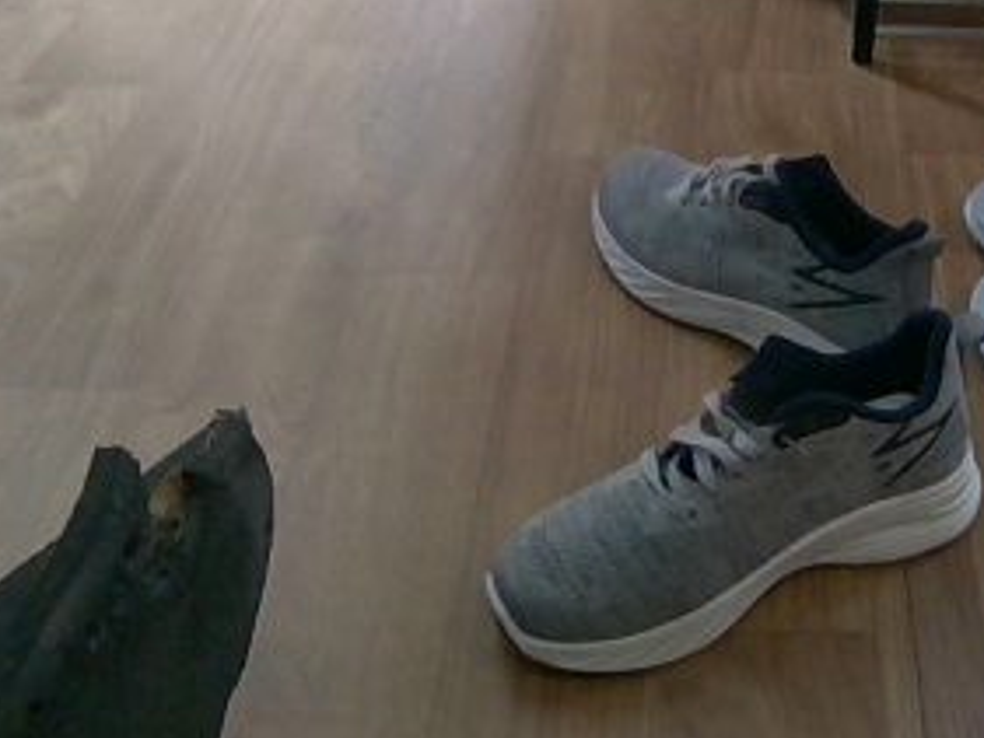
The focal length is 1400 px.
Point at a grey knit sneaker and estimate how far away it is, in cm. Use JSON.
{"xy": [828, 456], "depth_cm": 65.2}
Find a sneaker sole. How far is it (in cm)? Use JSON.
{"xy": [905, 526], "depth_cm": 68.2}
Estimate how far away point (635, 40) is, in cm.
119.4
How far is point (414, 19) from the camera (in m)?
1.223
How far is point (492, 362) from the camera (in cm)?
84.3
